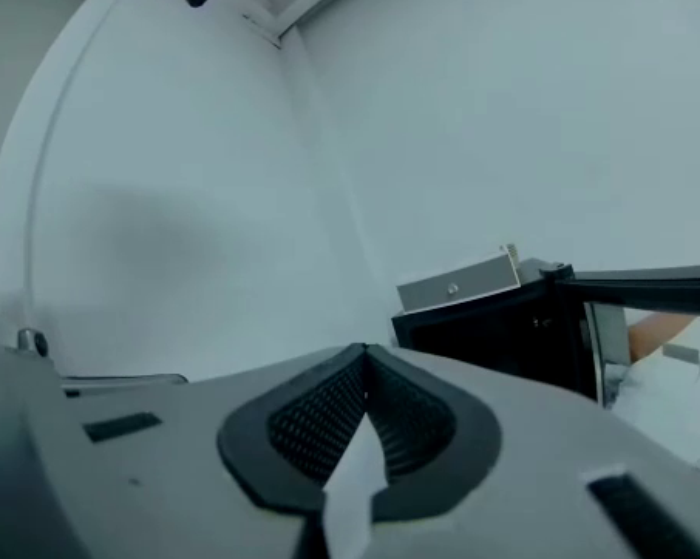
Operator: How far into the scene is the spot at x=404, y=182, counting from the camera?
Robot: Estimated at 786 millimeters.
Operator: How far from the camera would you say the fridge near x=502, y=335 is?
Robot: Around 451 millimeters.
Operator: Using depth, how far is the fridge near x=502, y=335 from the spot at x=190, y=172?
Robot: About 889 millimeters, straight-line.
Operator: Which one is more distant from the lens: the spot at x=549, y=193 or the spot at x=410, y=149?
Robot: The spot at x=410, y=149 lies farther out.
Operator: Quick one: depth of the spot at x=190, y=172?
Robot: 544 millimeters, roughly.
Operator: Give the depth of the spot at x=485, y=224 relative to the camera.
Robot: 674 millimeters.
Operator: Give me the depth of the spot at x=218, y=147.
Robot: It's about 624 millimeters away.
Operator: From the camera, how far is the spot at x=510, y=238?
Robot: Its depth is about 641 millimeters.
